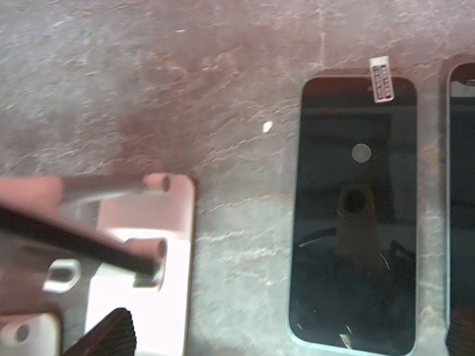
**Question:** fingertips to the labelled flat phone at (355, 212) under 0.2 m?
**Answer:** yes

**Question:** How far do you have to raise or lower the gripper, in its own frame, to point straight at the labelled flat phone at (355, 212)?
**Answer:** 0.031 m down

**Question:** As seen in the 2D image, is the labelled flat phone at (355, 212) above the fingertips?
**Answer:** yes

